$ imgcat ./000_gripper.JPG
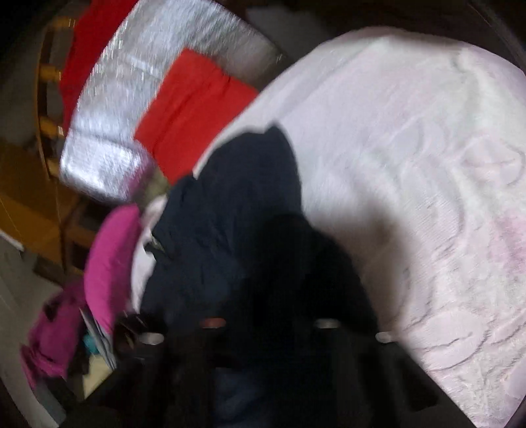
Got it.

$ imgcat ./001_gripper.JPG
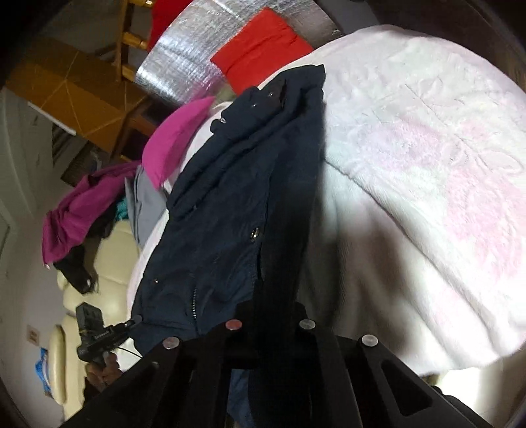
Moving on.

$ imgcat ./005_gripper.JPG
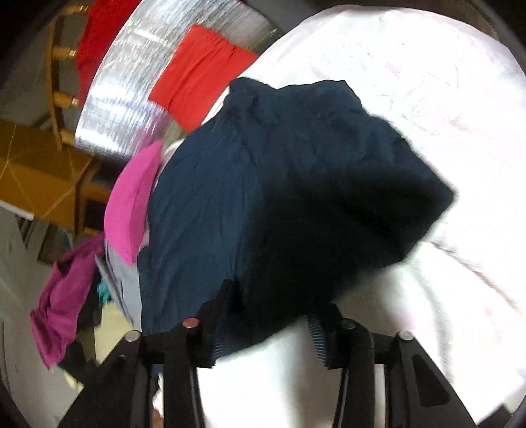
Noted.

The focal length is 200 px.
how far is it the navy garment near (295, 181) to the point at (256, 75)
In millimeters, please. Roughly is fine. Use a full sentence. distance from the navy garment near (295, 181) to the point at (256, 75) is roughly 467 millimetres
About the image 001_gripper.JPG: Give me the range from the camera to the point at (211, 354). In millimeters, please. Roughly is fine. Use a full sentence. Seen from the camera, the point at (211, 354) lies at a depth of 60 millimetres.
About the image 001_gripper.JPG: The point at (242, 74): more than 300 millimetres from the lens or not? yes
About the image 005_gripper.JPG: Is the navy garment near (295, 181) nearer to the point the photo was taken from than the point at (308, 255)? no
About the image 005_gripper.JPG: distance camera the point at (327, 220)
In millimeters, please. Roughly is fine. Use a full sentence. The point at (327, 220) appears at a camera distance of 122 millimetres.
